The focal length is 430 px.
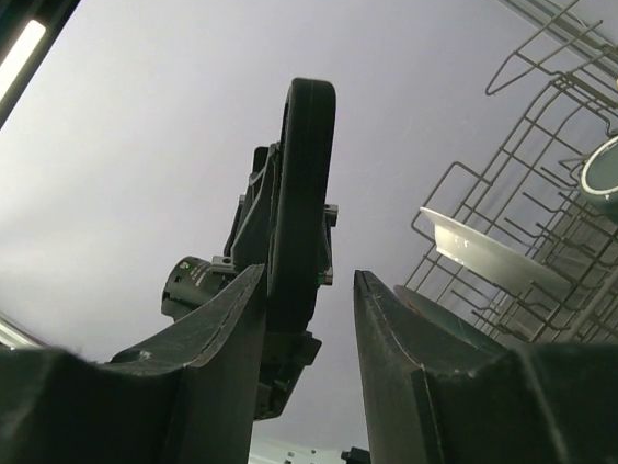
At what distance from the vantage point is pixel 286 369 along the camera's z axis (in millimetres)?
359

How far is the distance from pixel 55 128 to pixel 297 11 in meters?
0.49

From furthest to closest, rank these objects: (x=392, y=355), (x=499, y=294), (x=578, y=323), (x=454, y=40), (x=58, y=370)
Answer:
1. (x=454, y=40)
2. (x=499, y=294)
3. (x=578, y=323)
4. (x=392, y=355)
5. (x=58, y=370)

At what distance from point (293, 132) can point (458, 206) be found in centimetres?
69.3

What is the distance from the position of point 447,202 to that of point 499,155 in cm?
12.4

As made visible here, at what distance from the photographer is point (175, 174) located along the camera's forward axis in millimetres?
781

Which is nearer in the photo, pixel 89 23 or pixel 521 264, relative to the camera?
pixel 521 264

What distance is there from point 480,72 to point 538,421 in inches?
32.80

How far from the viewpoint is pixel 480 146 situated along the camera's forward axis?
0.76m

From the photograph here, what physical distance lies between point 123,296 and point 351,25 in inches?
25.32

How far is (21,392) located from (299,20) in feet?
2.72

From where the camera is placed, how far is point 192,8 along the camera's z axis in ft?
2.52

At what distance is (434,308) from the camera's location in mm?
431

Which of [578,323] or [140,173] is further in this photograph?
[140,173]

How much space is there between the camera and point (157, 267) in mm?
789

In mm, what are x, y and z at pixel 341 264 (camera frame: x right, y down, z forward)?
(58, 59, 777)

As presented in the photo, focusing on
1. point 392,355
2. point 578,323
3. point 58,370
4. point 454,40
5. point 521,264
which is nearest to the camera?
point 58,370

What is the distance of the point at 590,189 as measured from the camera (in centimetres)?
41.5

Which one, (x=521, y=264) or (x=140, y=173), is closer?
(x=521, y=264)

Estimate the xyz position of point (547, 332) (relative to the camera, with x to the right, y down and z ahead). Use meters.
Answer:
(0.292, 0.123, 0.517)

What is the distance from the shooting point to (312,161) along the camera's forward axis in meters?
0.12

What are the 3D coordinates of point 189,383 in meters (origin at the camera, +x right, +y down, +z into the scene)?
(-0.017, 0.022, 0.061)

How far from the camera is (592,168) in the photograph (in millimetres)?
425
